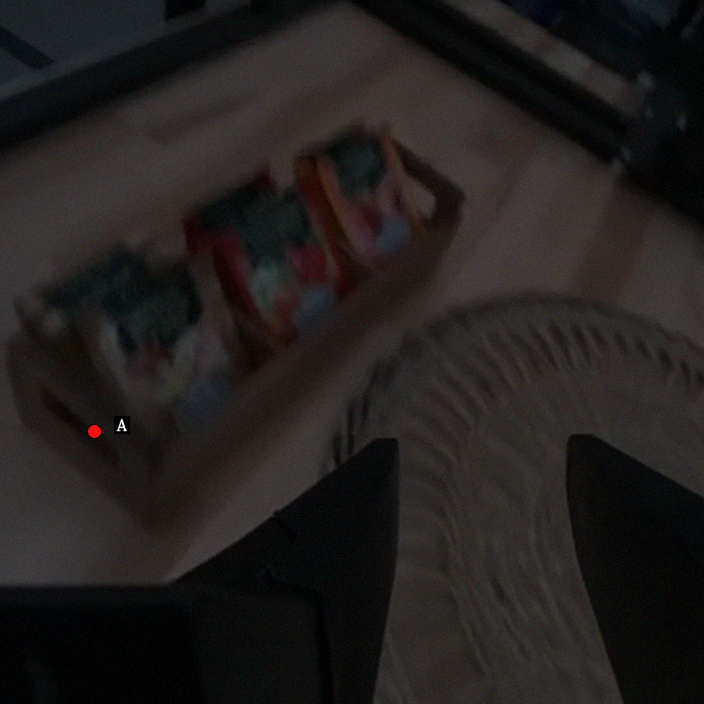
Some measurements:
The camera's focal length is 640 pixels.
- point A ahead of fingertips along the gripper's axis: 12.4 centimeters
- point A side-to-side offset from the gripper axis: 14.1 centimeters left
